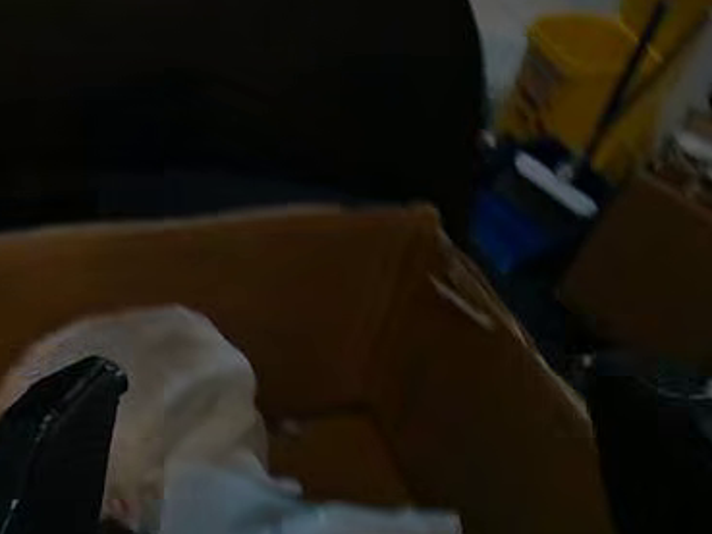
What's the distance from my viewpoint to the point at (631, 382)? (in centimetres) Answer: Depth: 9.3 cm.
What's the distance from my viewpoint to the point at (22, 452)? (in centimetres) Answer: Depth: 7.6 cm.
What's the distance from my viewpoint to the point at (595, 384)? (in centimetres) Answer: Depth: 10.1 cm.
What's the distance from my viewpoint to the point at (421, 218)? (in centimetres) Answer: Depth: 46.8 cm.
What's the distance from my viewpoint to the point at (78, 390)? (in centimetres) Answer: Depth: 8.6 cm.
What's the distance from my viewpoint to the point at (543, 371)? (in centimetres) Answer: Depth: 39.6 cm.
